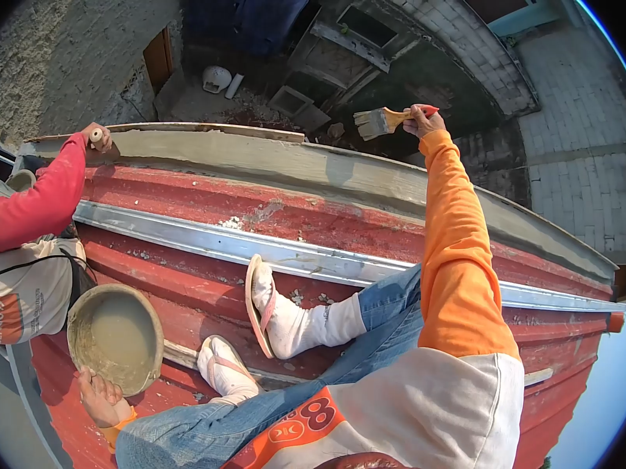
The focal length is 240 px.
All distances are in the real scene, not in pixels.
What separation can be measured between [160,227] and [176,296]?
0.181 meters

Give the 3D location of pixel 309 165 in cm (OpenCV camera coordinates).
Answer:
(-0.8, -16.7, 56.1)

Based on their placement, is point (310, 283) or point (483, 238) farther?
point (310, 283)

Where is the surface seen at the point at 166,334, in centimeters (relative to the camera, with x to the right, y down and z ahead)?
(-40.9, 28.0, 54.0)

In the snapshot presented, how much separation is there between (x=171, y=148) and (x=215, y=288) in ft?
1.310

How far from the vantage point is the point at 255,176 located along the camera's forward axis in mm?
568

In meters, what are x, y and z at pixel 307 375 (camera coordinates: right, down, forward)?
(-0.010, 0.359, 0.538)

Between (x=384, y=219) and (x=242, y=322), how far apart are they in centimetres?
42.3

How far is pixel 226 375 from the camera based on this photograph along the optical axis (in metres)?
0.442

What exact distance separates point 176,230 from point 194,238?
0.189 feet

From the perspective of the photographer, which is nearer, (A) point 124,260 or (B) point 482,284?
(B) point 482,284

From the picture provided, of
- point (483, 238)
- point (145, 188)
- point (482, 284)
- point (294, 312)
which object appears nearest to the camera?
point (482, 284)

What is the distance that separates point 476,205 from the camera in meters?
0.310

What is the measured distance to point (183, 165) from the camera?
0.566 m

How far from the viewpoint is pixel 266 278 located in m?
0.456

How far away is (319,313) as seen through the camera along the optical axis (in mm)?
476

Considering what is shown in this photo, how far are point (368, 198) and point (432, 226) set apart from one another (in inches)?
9.70

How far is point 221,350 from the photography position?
0.484 meters

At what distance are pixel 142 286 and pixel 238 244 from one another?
328 mm

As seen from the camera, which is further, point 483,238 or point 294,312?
point 294,312

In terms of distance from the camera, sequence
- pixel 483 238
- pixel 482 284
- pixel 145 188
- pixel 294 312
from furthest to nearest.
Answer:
1. pixel 145 188
2. pixel 294 312
3. pixel 483 238
4. pixel 482 284

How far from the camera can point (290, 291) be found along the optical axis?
558mm

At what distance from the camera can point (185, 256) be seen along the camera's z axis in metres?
0.553
